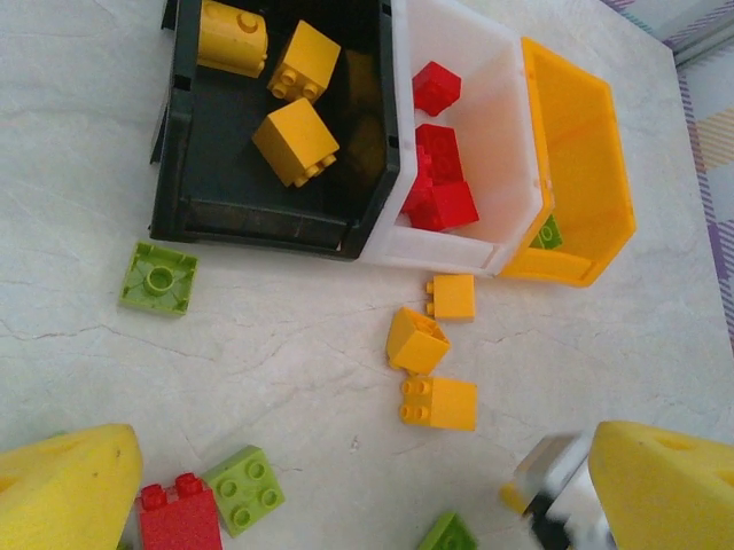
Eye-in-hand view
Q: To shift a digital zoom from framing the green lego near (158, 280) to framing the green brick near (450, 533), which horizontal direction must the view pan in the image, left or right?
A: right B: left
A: A
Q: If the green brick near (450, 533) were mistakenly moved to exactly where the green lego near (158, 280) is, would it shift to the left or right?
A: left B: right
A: A
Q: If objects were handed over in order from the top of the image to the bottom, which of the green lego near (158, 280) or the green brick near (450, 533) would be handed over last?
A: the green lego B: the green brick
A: B
